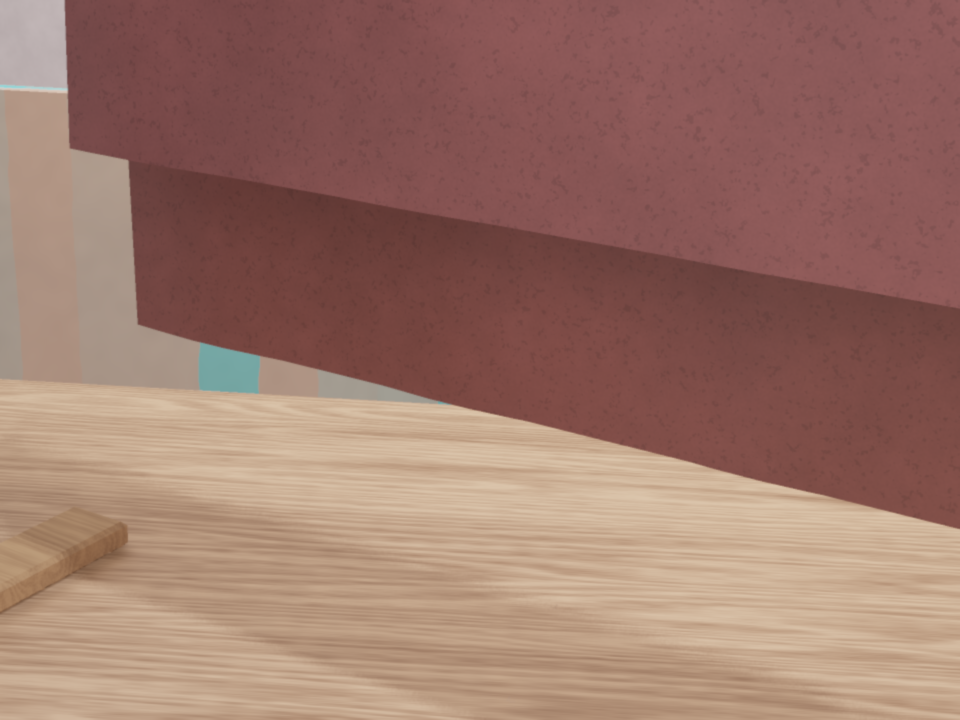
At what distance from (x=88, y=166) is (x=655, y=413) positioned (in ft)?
2.225

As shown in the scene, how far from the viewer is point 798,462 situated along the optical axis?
1.199 feet

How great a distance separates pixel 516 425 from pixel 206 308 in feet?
1.061

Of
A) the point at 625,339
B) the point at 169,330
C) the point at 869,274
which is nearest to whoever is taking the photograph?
the point at 869,274

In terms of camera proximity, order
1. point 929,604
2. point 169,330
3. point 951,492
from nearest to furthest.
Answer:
1. point 951,492
2. point 169,330
3. point 929,604

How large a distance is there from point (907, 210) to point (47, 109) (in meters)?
0.764

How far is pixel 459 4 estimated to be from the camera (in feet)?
1.147

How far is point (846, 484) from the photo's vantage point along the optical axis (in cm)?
36.1

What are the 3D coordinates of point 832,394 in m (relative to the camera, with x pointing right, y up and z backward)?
(0.090, -0.009, -0.356)

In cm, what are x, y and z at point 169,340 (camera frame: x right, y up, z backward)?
(-22.4, 1.4, -100.3)

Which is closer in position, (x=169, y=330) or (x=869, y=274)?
(x=869, y=274)

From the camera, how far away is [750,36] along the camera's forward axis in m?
0.316

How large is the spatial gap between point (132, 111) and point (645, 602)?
293 mm

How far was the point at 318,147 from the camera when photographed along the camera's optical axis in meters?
0.382

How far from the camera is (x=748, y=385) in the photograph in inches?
14.40

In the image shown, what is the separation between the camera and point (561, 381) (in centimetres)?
39.5

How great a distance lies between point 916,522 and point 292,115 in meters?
0.405

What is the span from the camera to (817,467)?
0.363 m

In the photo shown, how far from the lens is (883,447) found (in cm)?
35.3

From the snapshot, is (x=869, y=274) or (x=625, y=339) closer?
(x=869, y=274)

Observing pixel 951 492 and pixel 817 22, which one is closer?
pixel 817 22

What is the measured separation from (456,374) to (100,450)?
1.112 feet

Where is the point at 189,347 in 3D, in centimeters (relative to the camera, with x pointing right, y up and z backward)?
(-20.9, 0.9, -100.4)
